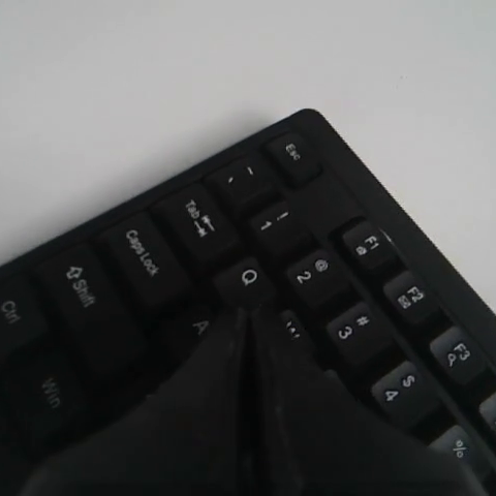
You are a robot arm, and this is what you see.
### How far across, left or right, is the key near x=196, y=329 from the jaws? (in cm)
left by 1.3

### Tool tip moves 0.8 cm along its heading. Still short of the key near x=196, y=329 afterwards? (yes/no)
yes

